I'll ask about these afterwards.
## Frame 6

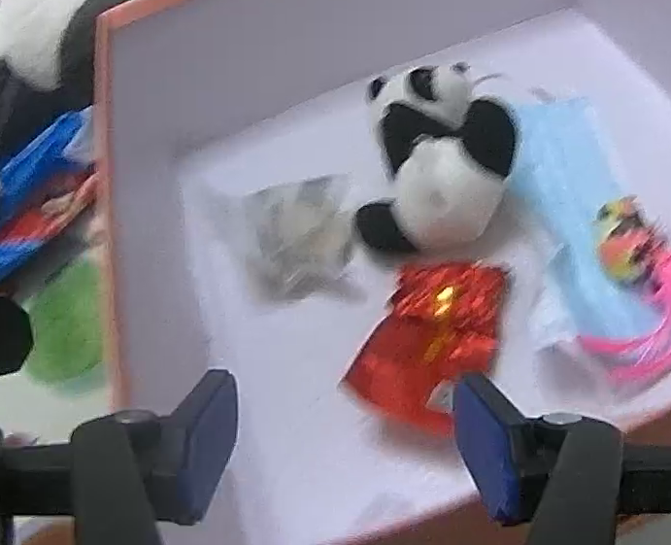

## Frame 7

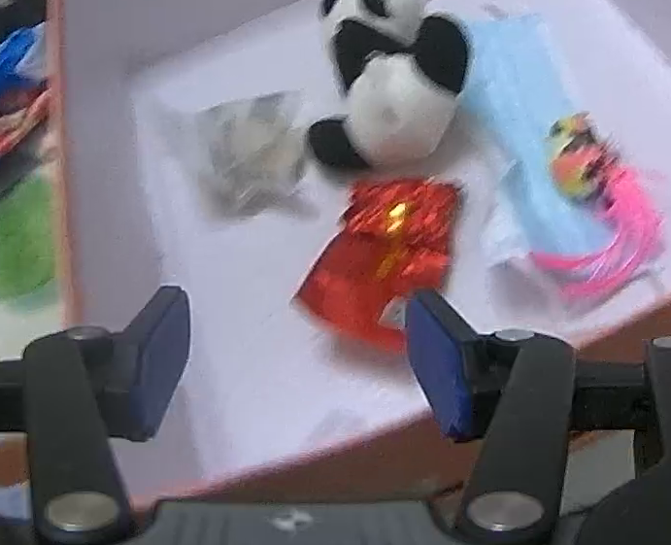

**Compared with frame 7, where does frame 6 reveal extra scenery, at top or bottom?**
top

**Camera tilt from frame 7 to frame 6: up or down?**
up

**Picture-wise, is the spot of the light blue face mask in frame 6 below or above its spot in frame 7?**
below

